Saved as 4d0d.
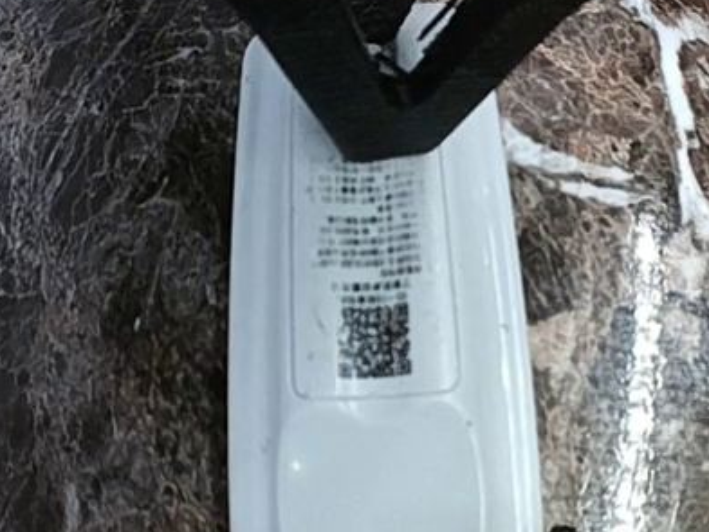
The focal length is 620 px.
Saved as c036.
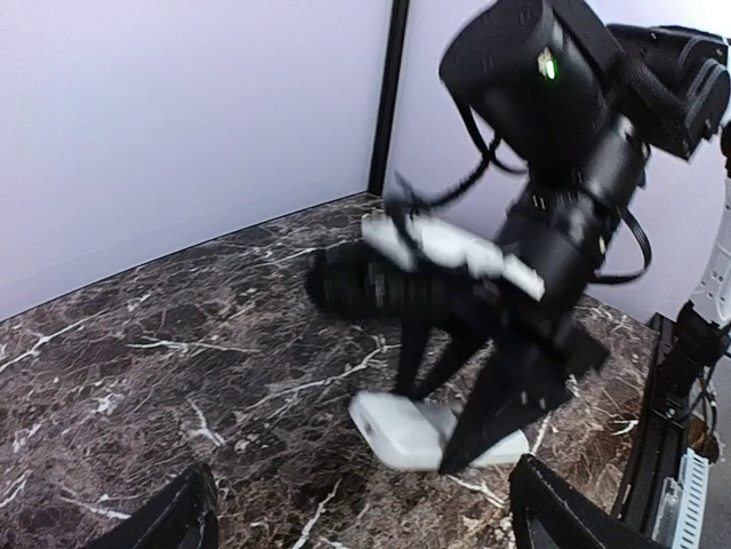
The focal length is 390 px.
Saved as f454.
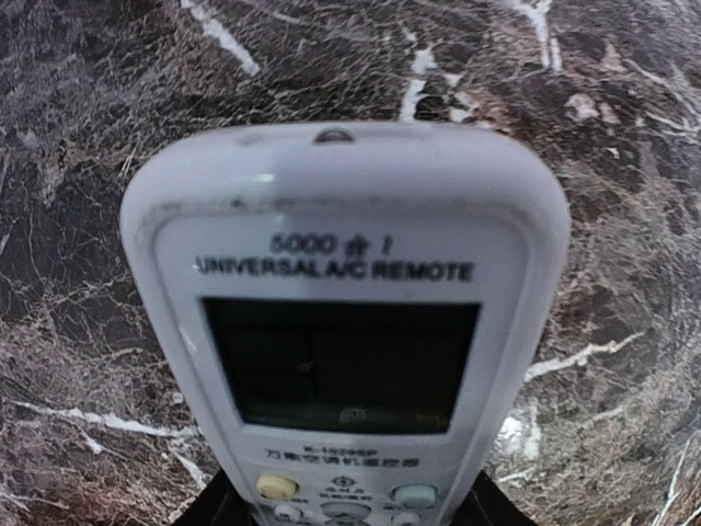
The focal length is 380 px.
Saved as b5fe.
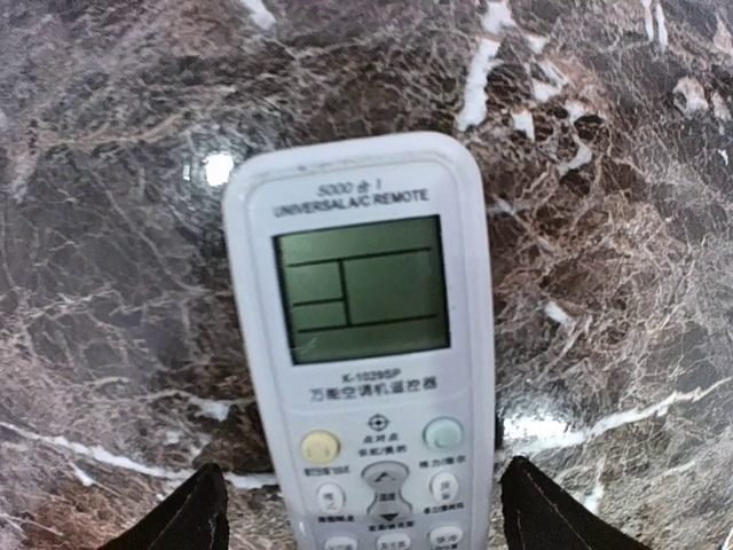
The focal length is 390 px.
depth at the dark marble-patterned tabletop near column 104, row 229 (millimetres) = 92
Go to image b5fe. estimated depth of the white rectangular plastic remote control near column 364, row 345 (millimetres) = 72
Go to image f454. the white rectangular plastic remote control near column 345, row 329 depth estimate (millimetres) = 44
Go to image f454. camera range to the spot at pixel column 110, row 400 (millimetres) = 119
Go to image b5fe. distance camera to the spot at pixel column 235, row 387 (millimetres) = 97
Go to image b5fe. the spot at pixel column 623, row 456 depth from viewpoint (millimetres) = 99
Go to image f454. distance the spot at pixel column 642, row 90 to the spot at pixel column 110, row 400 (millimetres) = 259
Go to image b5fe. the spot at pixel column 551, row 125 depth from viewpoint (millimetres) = 85
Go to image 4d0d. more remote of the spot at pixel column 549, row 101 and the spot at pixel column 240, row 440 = spot at pixel column 549, row 101
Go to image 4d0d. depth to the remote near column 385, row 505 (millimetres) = 82
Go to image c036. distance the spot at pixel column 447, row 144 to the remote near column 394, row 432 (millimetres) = 787
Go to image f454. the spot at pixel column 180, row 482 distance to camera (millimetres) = 122
